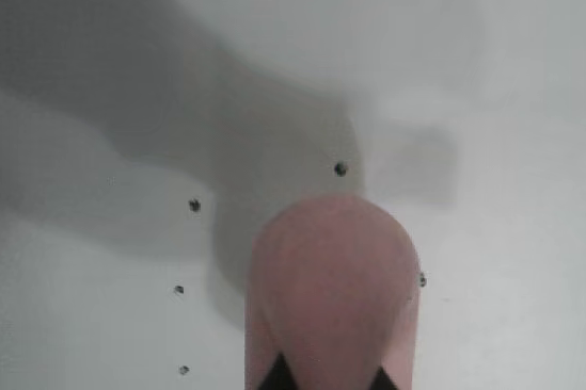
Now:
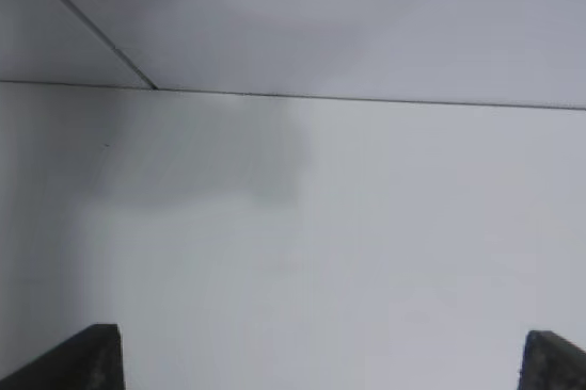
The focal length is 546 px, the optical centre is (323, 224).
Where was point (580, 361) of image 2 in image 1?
on the gripper
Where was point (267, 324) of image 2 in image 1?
out of view
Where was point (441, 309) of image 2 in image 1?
out of view
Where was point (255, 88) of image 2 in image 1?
out of view
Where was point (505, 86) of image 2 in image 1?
out of view
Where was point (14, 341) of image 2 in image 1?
out of view
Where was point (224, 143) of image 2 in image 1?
out of view
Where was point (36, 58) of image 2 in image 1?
out of view
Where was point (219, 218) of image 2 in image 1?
out of view
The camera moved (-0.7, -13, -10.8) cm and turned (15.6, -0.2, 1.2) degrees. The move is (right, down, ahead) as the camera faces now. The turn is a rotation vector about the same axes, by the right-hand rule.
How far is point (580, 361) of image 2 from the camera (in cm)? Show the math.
In image 1: it moves with the camera, so can't triangulate
Depth by eye ≈ 10.3 cm
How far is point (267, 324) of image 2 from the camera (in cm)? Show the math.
In image 1: out of view, so can't triangulate
Depth by eye ≈ 31.5 cm
